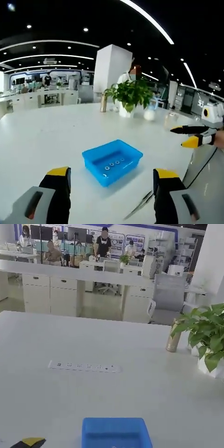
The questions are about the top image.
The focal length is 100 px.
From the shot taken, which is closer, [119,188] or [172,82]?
[119,188]

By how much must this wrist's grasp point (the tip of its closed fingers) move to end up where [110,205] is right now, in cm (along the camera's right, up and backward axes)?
(-1.1, -15.5, -5.0)

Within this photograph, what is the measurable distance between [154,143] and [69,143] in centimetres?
43.2

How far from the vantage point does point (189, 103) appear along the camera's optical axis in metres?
4.33

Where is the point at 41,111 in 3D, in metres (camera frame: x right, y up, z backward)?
(-0.667, 0.019, -0.757)

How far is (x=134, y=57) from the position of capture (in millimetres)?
3787

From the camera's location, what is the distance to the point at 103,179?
0.665 feet

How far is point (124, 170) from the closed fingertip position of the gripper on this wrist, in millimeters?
181

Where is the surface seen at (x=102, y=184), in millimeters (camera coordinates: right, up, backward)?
(-26, -196, -214)

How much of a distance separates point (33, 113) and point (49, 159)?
2.214 ft

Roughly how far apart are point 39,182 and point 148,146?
1.589 feet

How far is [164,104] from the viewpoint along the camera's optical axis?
2052 mm

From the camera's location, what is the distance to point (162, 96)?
72.74 inches

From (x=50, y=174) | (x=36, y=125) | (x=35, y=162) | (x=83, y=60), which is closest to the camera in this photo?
(x=50, y=174)

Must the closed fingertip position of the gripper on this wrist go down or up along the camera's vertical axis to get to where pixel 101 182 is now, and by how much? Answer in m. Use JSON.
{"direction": "down", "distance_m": 0.121}

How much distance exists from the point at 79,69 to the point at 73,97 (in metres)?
3.25

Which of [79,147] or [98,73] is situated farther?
[98,73]

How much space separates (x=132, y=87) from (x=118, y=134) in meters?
0.39

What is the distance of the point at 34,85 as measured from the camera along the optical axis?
3.81 metres

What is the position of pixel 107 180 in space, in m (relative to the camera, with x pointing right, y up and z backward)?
(-0.013, -0.173, -0.206)

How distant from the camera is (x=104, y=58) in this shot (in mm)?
3094

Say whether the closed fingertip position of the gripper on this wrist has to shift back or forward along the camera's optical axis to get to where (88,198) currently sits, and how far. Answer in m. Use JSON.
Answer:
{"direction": "forward", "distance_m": 0.059}

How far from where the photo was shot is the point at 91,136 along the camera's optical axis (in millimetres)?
486

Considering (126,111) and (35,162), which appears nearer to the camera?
(35,162)

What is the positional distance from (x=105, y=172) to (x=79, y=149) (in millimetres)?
152

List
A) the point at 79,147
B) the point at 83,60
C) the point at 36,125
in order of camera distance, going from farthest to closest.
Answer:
the point at 83,60
the point at 36,125
the point at 79,147

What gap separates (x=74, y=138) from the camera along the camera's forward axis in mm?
443
